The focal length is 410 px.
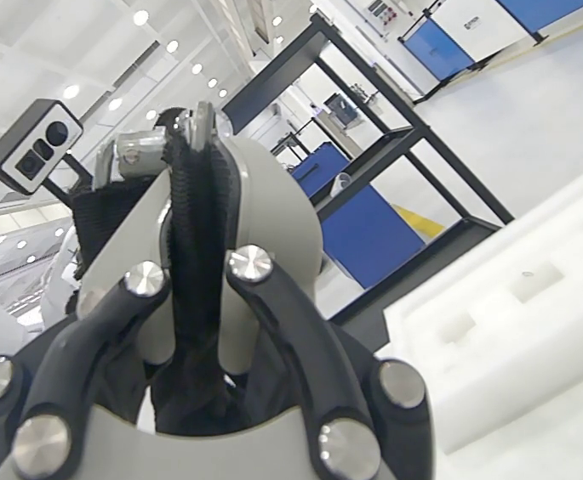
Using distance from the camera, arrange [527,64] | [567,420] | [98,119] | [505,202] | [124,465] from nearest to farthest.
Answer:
1. [124,465]
2. [567,420]
3. [505,202]
4. [527,64]
5. [98,119]

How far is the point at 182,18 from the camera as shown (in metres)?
5.927

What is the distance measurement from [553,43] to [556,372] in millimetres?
4751

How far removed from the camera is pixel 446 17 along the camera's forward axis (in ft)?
16.690

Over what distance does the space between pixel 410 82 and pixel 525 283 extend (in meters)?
5.282

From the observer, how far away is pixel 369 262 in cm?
249.2

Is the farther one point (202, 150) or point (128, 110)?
point (128, 110)

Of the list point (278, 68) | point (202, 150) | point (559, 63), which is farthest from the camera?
point (559, 63)

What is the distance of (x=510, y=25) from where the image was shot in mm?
4500

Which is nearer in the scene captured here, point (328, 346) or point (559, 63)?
point (328, 346)

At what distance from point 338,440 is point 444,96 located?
622.2 cm

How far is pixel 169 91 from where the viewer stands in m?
6.626

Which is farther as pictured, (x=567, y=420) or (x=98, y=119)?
(x=98, y=119)

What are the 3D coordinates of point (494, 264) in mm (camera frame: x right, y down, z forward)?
(221, 28, 510)

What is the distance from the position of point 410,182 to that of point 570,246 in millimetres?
3548

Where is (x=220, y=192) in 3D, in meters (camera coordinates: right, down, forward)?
(-0.021, -0.012, 0.112)

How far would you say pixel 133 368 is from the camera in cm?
8.7

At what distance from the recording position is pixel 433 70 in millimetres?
5886

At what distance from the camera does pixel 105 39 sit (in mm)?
4966

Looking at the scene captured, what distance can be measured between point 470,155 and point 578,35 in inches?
67.37

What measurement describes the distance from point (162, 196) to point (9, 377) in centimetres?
5.7

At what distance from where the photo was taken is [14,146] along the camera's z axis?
9.25 inches

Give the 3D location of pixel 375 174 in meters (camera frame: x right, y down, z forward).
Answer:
(0.180, -0.144, 0.971)
